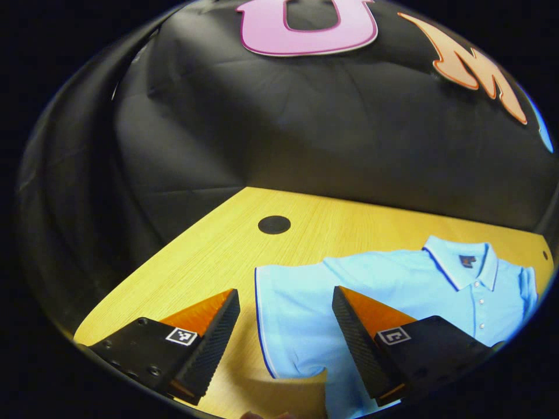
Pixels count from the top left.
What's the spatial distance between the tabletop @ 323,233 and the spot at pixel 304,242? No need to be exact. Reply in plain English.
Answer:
Just about 4 cm.
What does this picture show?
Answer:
A fisheye view from a gripper shows a light blue polo shirt lying on a yellowish wooden table, with black sheeting and colorful letters behind it.
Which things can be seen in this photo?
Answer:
Polo shirt, wooden table, gripper fingers, black sheeting, colorful letters
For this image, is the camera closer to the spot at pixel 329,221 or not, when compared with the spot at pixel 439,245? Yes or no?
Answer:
no
